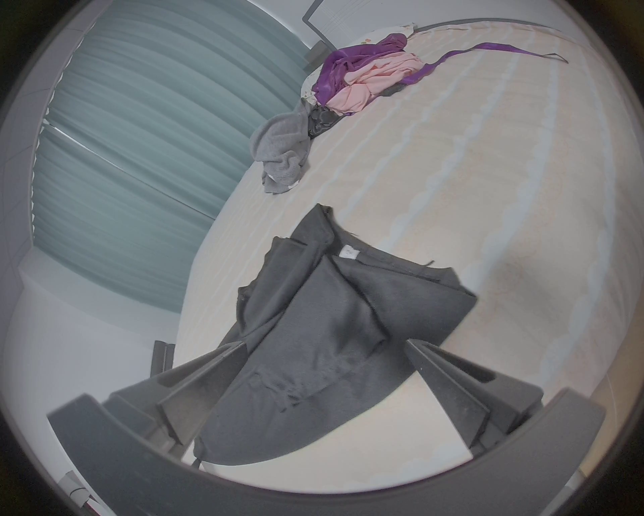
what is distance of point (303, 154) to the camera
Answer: 14.9 in.
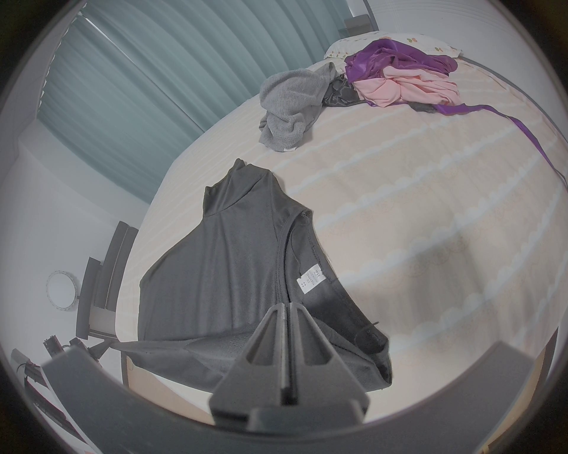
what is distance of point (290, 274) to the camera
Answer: 6.9 in.
